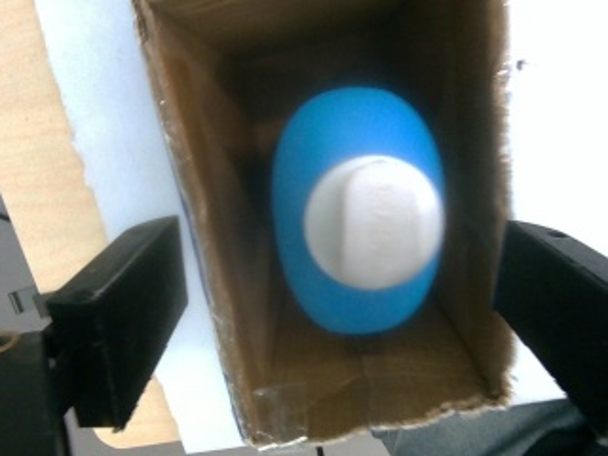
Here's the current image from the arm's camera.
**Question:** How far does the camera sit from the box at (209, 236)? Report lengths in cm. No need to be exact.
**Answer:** roughly 13 cm

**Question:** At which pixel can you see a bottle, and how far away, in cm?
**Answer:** (356, 143), 11 cm

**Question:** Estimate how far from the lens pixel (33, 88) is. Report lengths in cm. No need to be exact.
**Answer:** roughly 29 cm

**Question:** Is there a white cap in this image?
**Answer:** yes

